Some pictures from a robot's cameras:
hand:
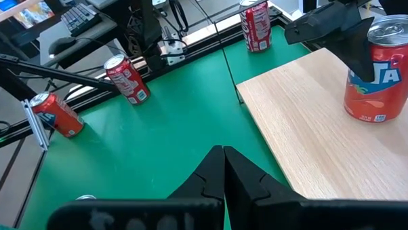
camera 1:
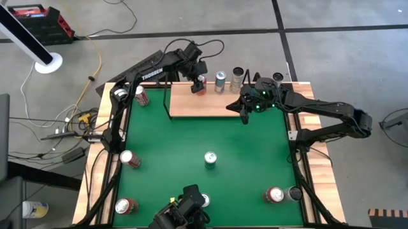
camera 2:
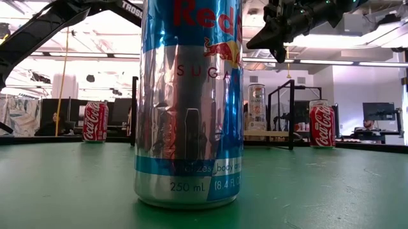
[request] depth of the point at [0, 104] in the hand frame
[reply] 113.0 inches
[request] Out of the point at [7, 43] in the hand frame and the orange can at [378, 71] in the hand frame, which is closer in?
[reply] the orange can at [378, 71] in the hand frame
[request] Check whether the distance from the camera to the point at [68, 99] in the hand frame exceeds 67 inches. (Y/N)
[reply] N
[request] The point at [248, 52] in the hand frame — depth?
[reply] 22.8 inches
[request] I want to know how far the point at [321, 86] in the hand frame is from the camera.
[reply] 14.5 inches
